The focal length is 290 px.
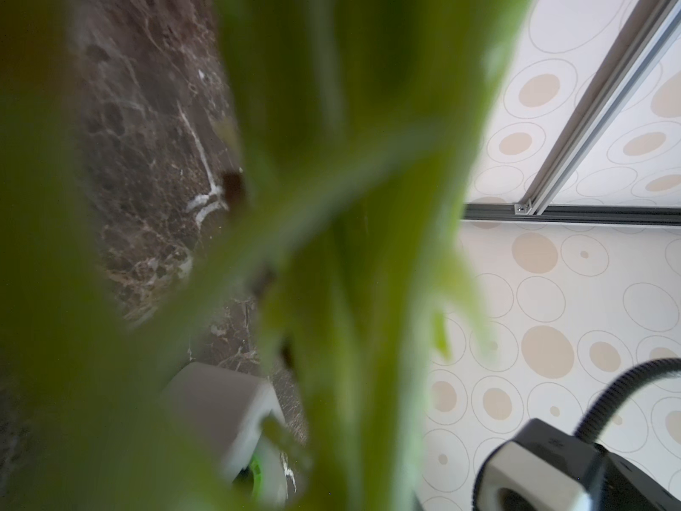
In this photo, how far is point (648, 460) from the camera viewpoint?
1.633ft

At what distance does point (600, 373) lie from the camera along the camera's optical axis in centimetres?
56.7

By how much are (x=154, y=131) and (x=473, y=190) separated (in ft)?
2.33

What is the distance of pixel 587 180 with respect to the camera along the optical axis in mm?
606

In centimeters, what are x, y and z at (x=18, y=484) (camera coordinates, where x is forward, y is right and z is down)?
(9.5, -10.1, 6.7)

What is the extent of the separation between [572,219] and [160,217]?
0.86m

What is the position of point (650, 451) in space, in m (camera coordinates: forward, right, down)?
(0.502, 0.583, 0.344)

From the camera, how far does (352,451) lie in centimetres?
6.4

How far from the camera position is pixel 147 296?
135mm

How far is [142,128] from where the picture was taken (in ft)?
0.42

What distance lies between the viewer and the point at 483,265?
70.3 centimetres

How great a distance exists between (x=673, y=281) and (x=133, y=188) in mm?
972

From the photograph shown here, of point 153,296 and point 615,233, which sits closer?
point 153,296

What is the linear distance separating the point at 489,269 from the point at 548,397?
0.28m

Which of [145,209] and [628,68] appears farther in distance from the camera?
[628,68]

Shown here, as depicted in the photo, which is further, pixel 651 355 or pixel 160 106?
pixel 651 355

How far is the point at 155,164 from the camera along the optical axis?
136mm

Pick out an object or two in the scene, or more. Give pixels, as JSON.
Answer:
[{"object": "grey-white tape dispenser", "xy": [226, 408]}]
